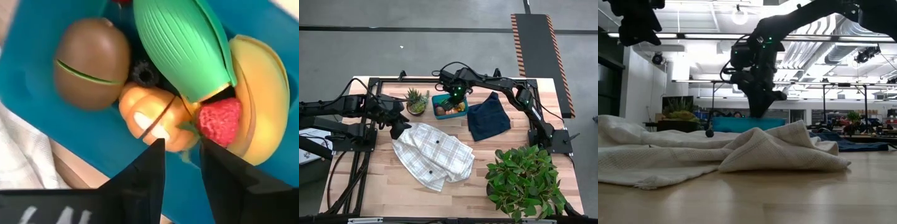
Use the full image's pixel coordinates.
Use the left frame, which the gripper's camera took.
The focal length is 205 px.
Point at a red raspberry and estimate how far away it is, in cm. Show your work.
Pixel: (218, 121)
Opposite edges: (200, 109), (239, 127)
Size in pixels = √((239 - 200)² + (127 - 109)²) = 43 px
Real size ≈ 3.0 cm
Distance = focal length · real size / size in pixels = 205 · 3.0 / 43 = 14.3 cm
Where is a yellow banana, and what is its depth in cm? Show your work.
Pixel: (267, 98)
Opposite edges: (239, 100), (289, 101)
Size in pixels = √((289 - 239)² + (101 - 100)²) = 50 px
Real size ≈ 3.2 cm
Distance = focal length · real size / size in pixels = 205 · 3.2 / 50 = 13.1 cm
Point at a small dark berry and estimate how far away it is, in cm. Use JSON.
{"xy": [143, 73], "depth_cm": 14.8}
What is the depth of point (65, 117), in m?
0.142
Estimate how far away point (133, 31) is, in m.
0.158
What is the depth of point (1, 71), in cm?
11.9
